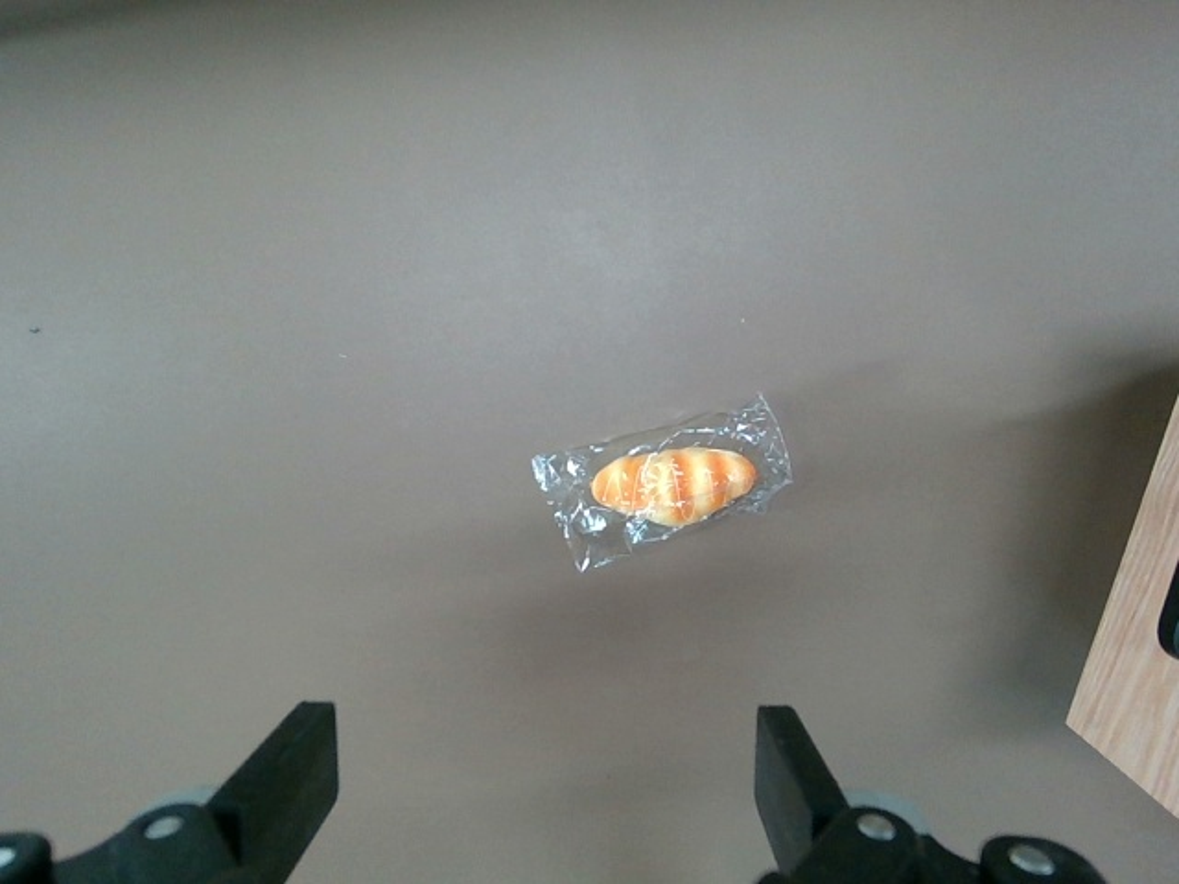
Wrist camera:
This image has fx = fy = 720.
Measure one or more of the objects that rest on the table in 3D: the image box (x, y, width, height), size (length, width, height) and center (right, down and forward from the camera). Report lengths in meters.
1. plastic wrapped bread: [532, 396, 260, 175], [0.199, 0.099, 0.038], [0.064, 0.032, 0.577] m

